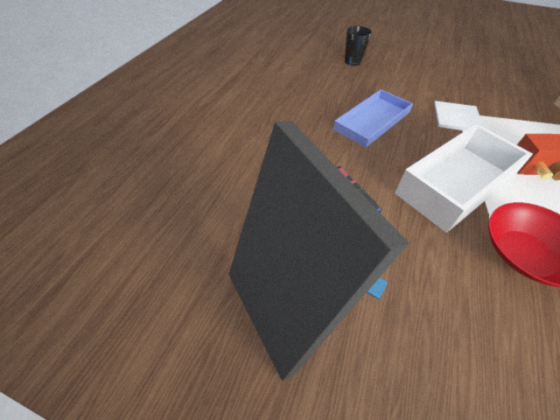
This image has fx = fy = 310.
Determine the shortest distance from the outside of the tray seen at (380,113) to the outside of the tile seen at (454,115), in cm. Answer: 4.9 centimetres
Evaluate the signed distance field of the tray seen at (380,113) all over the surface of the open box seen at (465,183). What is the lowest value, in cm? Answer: 10.0 centimetres
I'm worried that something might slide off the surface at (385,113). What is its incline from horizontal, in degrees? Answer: 0 deg
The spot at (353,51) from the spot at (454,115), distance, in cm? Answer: 26.1 centimetres
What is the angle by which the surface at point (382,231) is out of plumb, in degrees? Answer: 73 deg
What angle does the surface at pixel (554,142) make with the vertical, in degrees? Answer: 90 deg
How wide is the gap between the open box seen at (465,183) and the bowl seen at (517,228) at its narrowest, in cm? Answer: 2.1 centimetres
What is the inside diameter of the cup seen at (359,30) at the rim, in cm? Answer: 5.2 centimetres
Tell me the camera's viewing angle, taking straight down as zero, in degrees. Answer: 39 deg
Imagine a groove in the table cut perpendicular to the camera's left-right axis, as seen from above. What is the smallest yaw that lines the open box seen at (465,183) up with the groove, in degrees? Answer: 51 deg
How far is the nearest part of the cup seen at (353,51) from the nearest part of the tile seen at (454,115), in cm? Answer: 19.8 centimetres
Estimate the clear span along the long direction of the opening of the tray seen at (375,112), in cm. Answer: 14.7 centimetres
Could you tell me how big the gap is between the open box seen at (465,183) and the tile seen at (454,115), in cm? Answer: 5.3 centimetres
